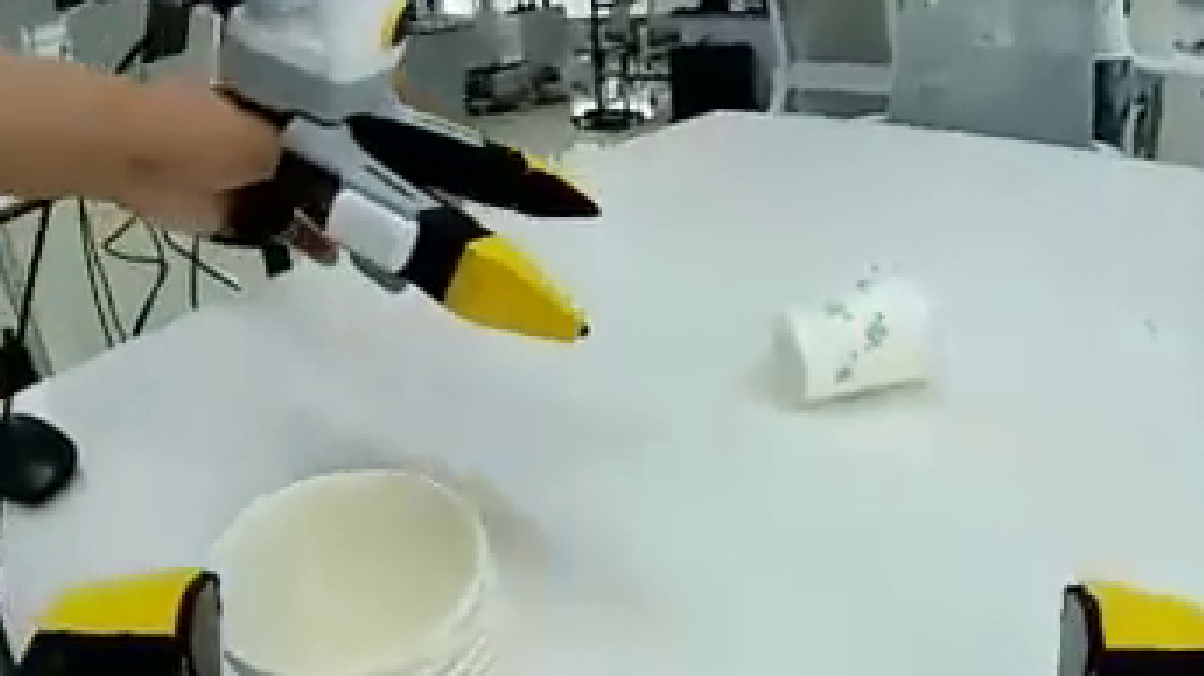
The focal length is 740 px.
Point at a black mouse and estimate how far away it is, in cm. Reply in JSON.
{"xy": [26, 457], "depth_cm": 32.6}
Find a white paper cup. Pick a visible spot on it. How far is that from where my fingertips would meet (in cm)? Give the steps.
Where the fingertips would meet: at (697, 542), depth ≈ 12.8 cm
White paper cup: at (859, 341), depth ≈ 38.7 cm
Ahead = object depth − fingertip depth = 38.7 − 12.8 = 25.9 cm
Right of the fingertips ≈ 11.0 cm
Down from the fingertips ≈ -0.1 cm
Distance = √(ahead² + right² + down²) = √(25.9² + 11.0² + (-0.1)²) = 28.1 cm
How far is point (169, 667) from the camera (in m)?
0.068
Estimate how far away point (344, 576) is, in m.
0.175
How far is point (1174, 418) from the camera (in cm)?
34.5
